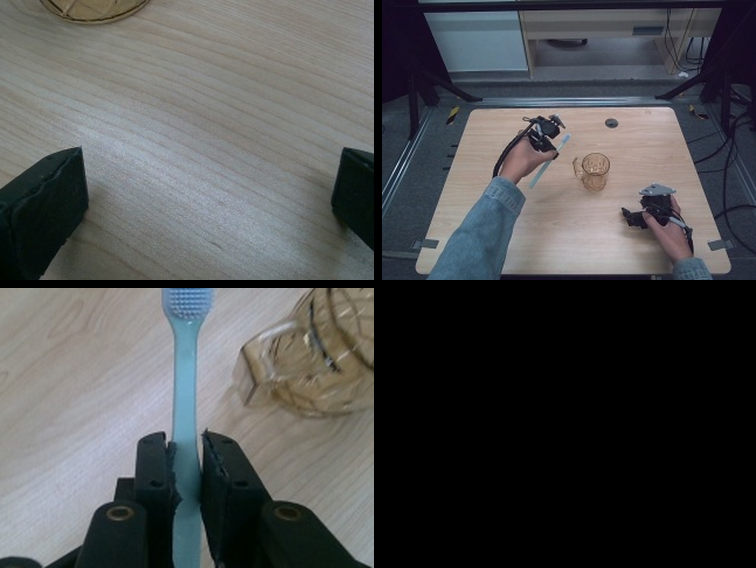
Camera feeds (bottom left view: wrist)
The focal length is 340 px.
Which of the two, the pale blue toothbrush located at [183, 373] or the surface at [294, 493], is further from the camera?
the surface at [294, 493]
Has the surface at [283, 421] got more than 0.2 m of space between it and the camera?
yep
